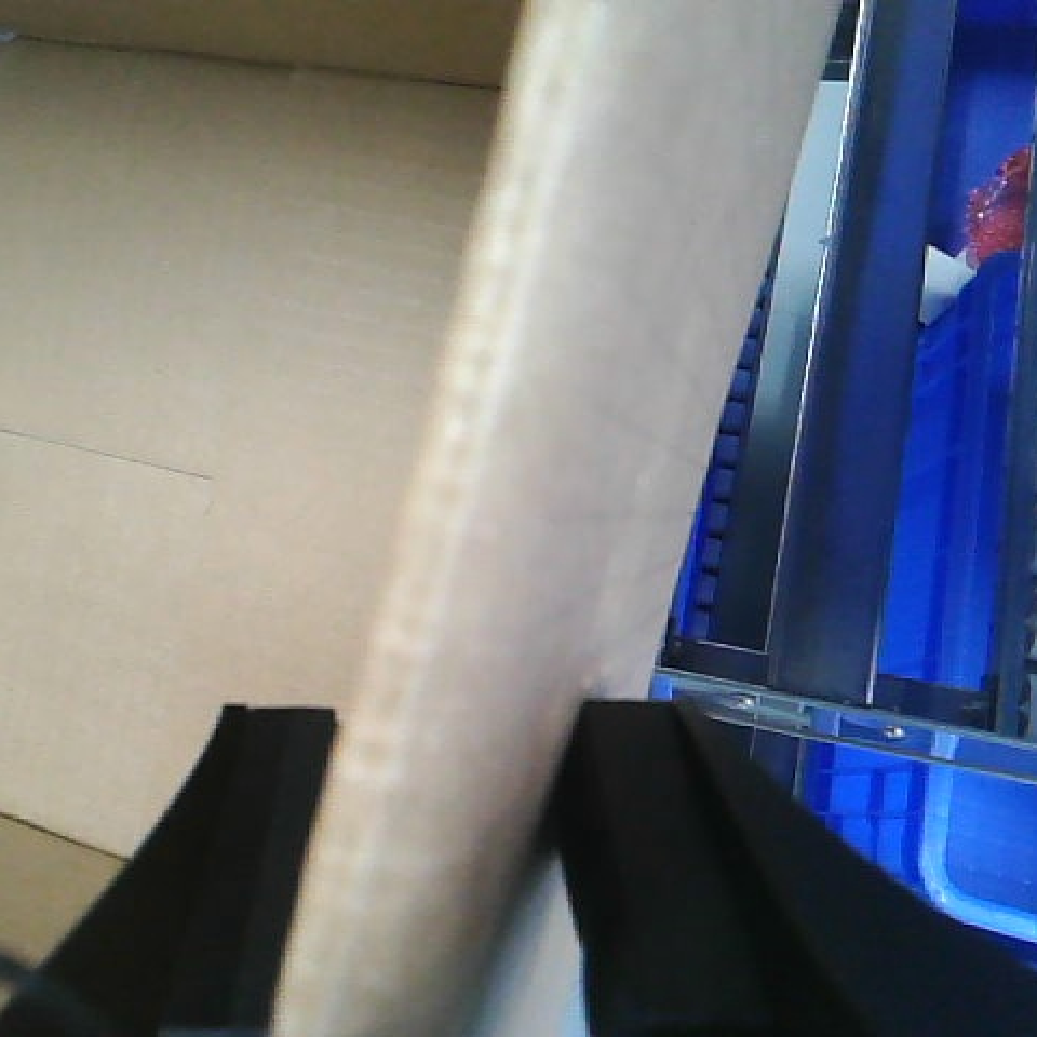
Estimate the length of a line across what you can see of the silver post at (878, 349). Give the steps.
True size: about 4.3 cm
Edge pixels: (812, 340), (915, 354)
Size in the image = sqrt((915 - 812)^2 + (354 - 340)^2) = 104 px
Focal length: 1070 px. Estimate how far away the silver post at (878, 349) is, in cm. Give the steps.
Depth = focal length * true size / size in the image = 1070 * 4.3 / 104 = 44.2 cm
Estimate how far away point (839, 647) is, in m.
0.414
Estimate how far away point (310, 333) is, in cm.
33.3
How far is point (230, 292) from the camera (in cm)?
33.9
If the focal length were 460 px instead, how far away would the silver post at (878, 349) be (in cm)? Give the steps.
Depth = focal length * true size / size in the image = 460 * 4.3 / 104 = 19.0 cm
